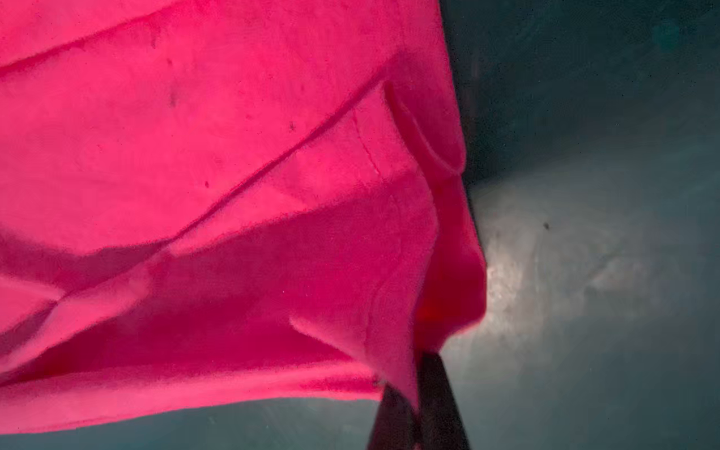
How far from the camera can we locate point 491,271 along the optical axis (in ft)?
0.44

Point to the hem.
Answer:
[387,298]

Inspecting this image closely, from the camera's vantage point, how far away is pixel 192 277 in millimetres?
169

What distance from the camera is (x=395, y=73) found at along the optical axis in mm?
115

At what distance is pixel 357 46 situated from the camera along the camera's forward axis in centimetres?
11.5

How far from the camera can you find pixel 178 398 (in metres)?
0.20

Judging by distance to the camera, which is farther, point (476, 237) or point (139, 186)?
point (139, 186)

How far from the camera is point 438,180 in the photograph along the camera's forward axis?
4.89 inches

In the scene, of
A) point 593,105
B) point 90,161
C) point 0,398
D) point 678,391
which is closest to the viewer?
point 593,105

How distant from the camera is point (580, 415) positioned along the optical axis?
0.15 metres

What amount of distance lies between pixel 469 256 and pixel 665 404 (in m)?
0.09

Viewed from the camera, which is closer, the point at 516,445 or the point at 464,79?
the point at 464,79

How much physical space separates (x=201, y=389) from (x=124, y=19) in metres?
0.14

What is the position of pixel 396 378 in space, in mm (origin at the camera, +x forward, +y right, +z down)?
(88, 9, 31)

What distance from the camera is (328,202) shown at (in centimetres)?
13.8

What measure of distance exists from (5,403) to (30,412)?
0.01 m

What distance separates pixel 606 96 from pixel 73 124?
0.19 m

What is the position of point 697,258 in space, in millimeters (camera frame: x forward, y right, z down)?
(112, 108, 10)
